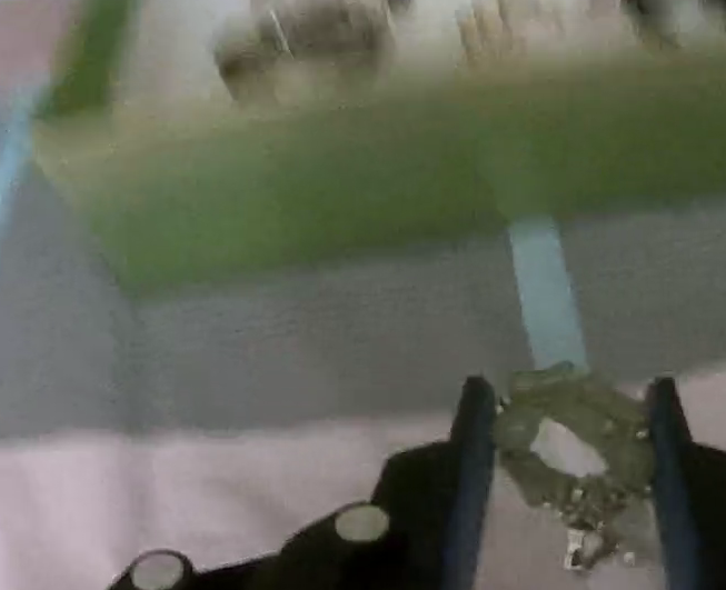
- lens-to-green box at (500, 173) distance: 18.0 cm
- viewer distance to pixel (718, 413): 16.6 cm
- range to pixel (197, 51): 26.8 cm
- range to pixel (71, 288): 22.2 cm
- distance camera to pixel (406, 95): 15.1 cm
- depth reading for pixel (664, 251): 19.3 cm
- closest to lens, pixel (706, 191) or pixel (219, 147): pixel (219, 147)
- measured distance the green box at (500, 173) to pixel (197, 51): 15.6 cm
